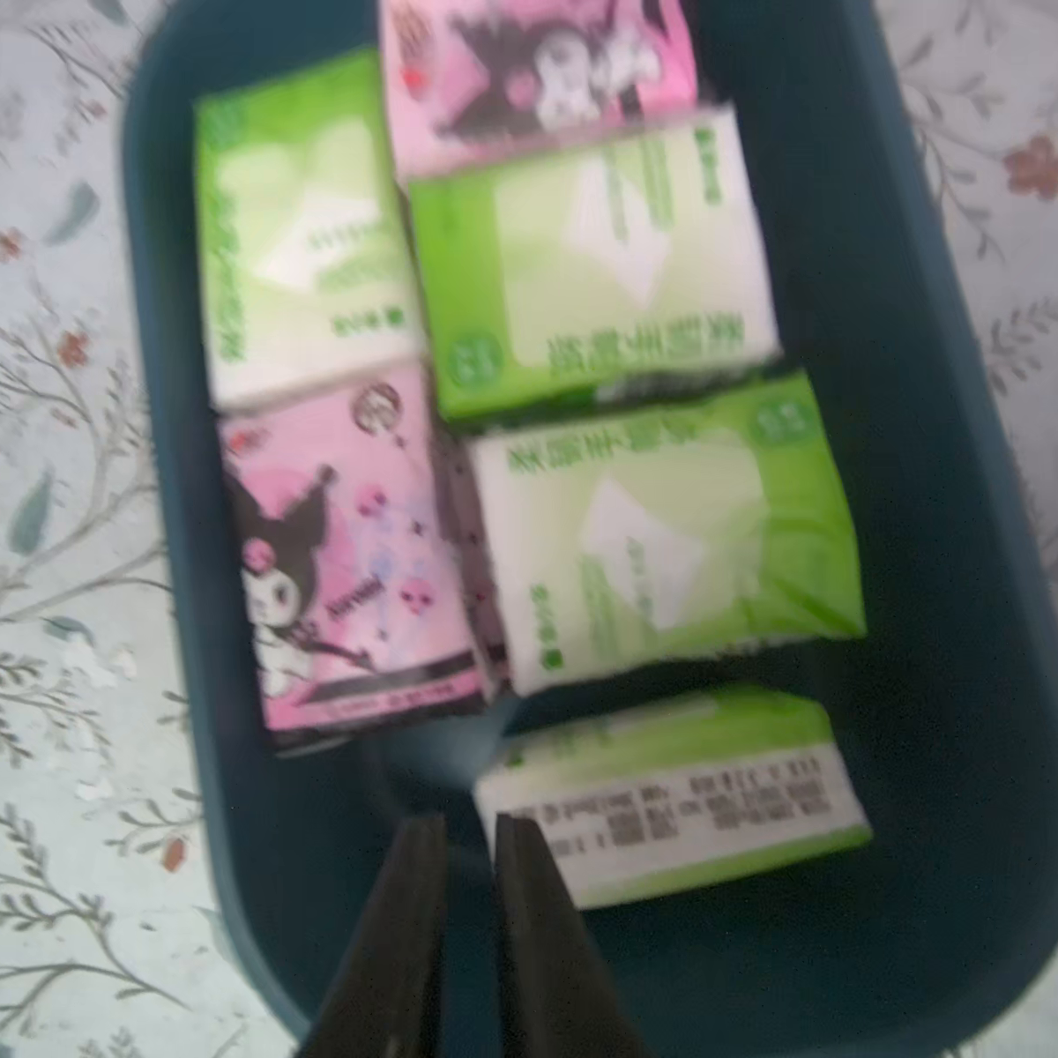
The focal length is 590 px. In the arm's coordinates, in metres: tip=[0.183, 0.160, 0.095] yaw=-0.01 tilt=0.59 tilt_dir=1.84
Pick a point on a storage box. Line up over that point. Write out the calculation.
Storage box: pixel (957, 457)
Where the gripper would land: (503, 777)
Gap right in the image ≈ 0.086 m
Gap up in the image ≈ 0.063 m
Image right, in the arm's axes = (cos(yaw), sin(yaw)) = (cos(-0.01), sin(-0.01)) = (1.000, -0.010)
Image up, in the arm's axes = (-sin(yaw), cos(yaw)) = (0.010, 1.000)
Move = gap right * image right + gap up * image up = 0.086 * (1.000, -0.010) + 0.063 * (0.010, 1.000) = (0.087, 0.062) m
New position = tip + move = (0.183, 0.160) + (0.087, 0.062) = (0.270, 0.222) m
Length of the move = sqrt(0.087^2 + 0.062^2) = 0.107 m
Lined up already (within 0.02 m)? 0.107 >= 0.02, so no
